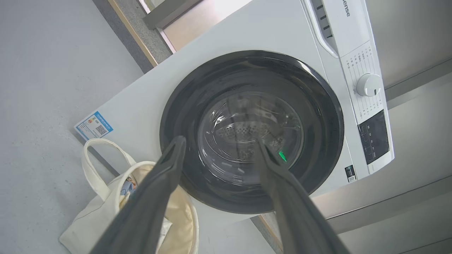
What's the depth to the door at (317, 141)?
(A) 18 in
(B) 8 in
(A) 18 in
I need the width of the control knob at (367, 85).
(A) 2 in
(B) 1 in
(A) 2 in
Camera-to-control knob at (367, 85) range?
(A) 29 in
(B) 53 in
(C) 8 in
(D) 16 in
(D) 16 in
